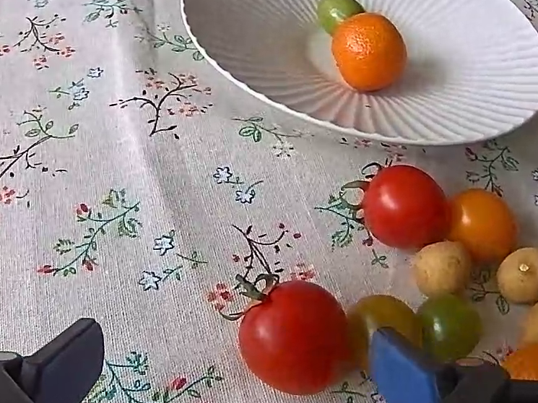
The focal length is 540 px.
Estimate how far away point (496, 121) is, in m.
0.227
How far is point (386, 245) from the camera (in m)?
0.218
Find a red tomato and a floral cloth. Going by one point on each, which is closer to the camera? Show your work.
Red tomato: pixel (293, 337), depth: about 16.8 cm
Floral cloth: pixel (40, 158), depth: about 24.7 cm
Compare the depths: 16.8 < 24.7
Closer to the camera: red tomato
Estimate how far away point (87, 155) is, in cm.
24.9
